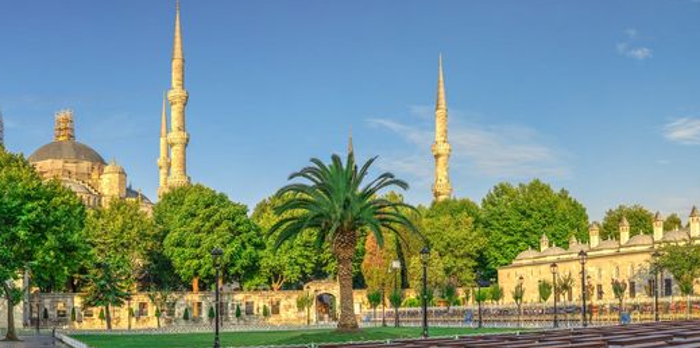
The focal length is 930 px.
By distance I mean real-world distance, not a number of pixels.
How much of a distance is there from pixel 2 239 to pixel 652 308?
4222cm

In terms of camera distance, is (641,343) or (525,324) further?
(525,324)

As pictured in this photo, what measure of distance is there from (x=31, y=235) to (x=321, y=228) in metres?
21.4

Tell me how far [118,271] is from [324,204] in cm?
3499

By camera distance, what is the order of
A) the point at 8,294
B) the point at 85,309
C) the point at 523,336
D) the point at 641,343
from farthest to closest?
the point at 85,309
the point at 8,294
the point at 523,336
the point at 641,343

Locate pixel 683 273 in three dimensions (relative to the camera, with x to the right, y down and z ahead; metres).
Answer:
(23.91, 7.13, 67.87)

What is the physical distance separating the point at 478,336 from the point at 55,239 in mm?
27859

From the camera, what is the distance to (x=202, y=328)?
70356mm

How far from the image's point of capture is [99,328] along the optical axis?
76.7 metres

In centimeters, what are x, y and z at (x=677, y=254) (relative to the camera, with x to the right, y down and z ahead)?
(2354, 578, 6794)

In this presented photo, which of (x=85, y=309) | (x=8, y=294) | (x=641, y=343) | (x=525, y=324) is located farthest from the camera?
(x=85, y=309)

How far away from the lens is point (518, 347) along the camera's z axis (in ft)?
87.8

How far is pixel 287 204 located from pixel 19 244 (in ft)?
72.1

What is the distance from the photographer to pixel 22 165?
6848 centimetres

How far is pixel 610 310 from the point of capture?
210 ft

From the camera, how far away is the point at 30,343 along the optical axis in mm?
48239

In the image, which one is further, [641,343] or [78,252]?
[78,252]

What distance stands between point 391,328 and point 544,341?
84.9 ft

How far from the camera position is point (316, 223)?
40.3 meters

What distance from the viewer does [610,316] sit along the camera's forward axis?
61.0 metres

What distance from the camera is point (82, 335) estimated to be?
190 ft

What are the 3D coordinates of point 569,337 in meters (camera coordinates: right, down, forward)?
(7.40, 5.53, 31.64)

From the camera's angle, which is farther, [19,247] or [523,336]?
[19,247]
